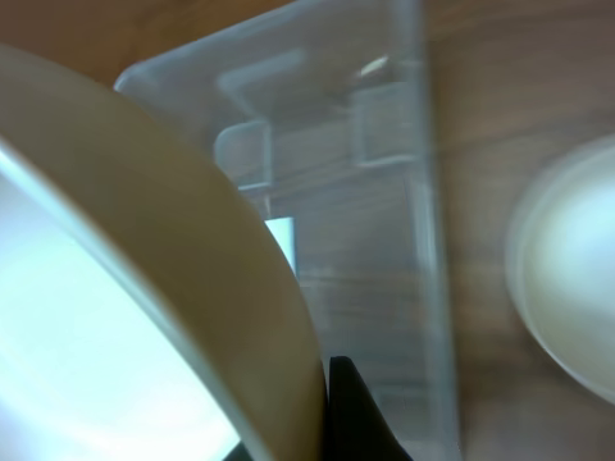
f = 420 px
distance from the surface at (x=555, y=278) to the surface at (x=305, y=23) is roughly 11 in
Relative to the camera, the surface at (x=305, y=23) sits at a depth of 13 in.
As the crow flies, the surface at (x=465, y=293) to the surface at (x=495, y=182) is 4 in.
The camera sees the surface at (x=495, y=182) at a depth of 14 in.
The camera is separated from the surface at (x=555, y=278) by 13 in.
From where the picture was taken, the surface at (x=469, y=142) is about 14 in away.
